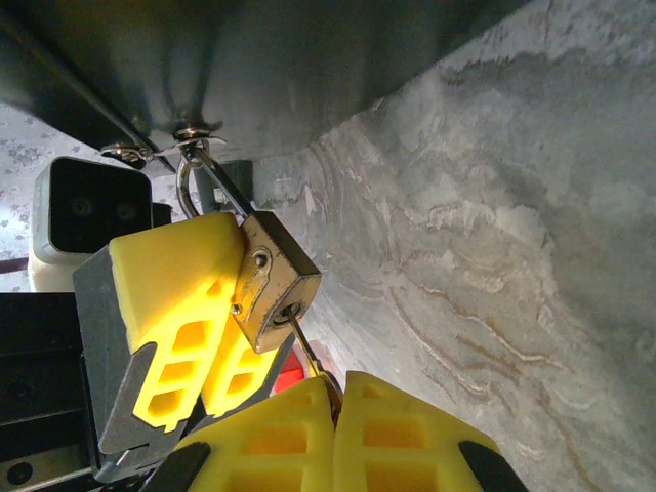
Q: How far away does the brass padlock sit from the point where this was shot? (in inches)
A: 4 inches
